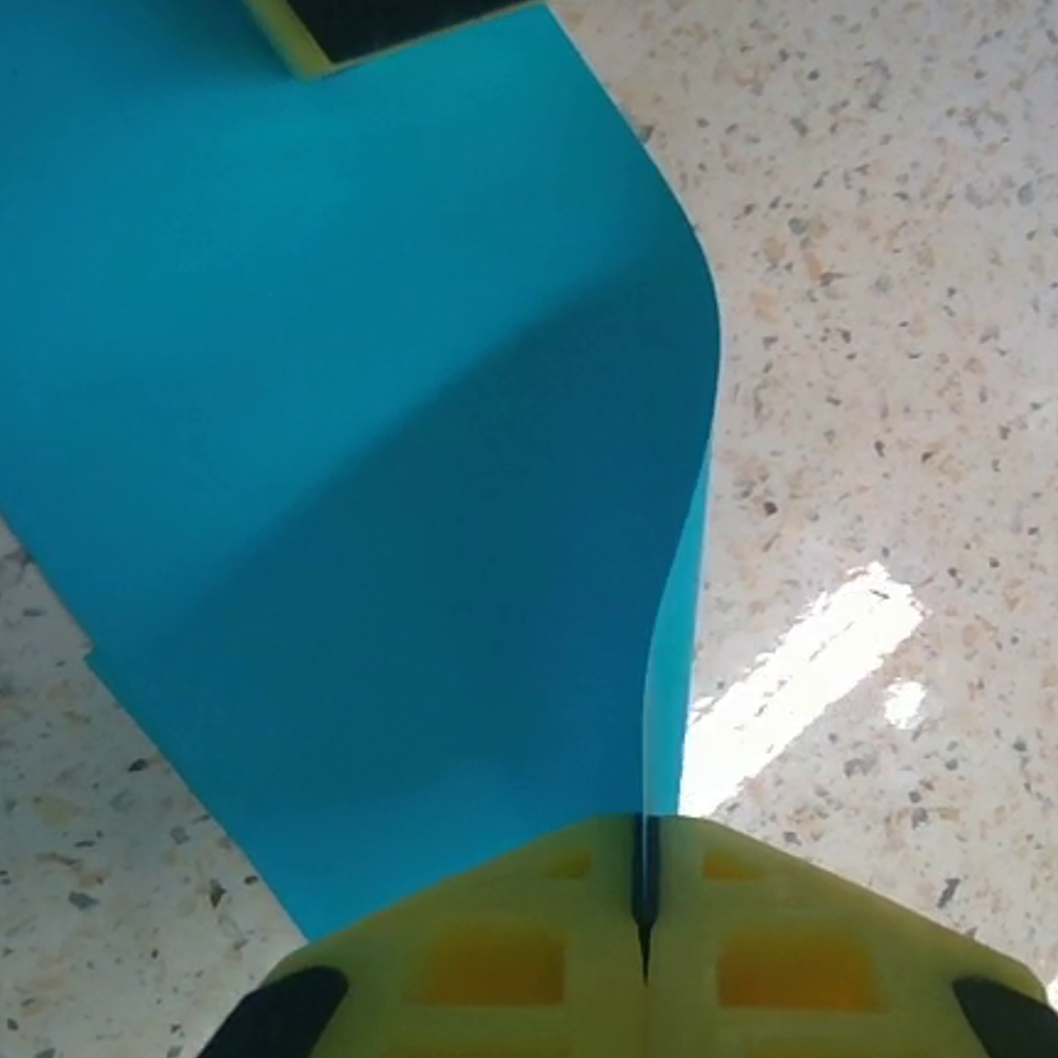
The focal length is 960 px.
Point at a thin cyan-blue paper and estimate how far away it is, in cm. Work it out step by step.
Location: (327, 376)
Opposite edges: (283, 72), (283, 902)
Size in pixels = 902 − 72 = 830 px
Actual size ≈ 10.9 cm
Depth = focal length × actual size ÷ size in pixels = 960 × 10.9 ÷ 830 = 12.6 cm
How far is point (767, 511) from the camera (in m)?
0.149
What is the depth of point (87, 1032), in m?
0.118
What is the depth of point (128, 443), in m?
0.119
